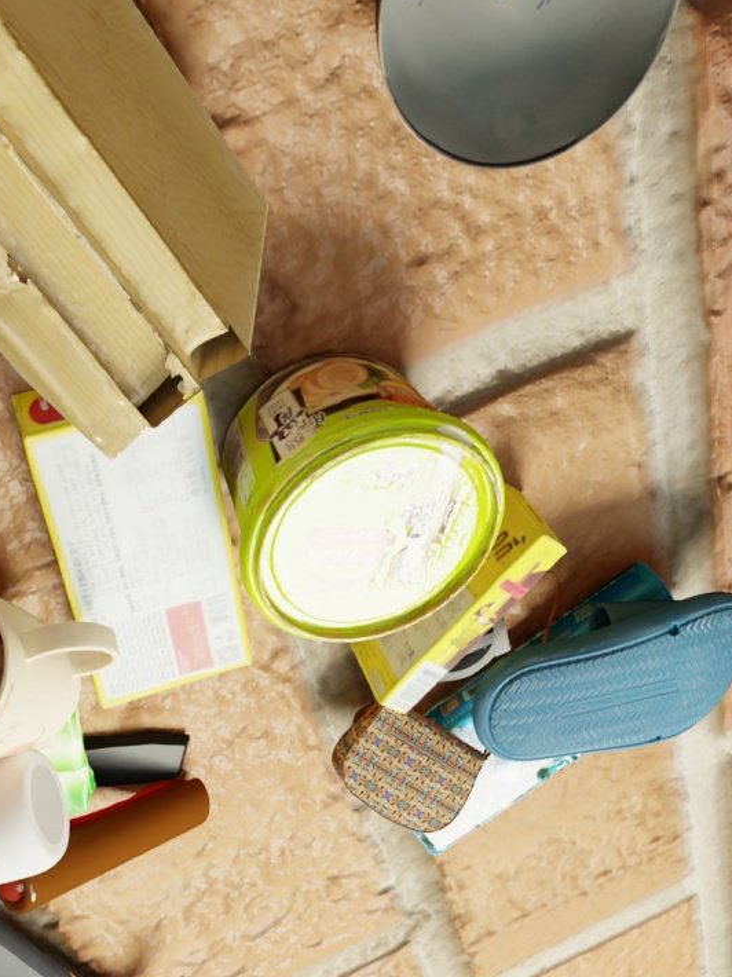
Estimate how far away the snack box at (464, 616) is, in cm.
78.7
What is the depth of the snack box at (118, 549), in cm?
68.4
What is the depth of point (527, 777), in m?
0.866
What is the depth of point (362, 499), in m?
0.632
